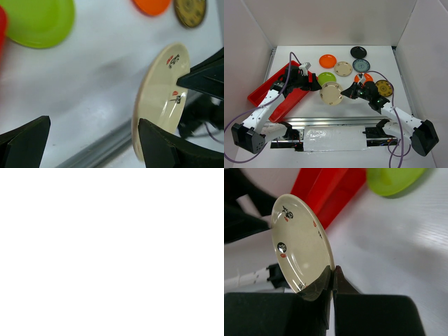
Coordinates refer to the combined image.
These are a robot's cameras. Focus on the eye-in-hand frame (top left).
finger-to-cream plate @ (162,92) gap (centimeters):
13
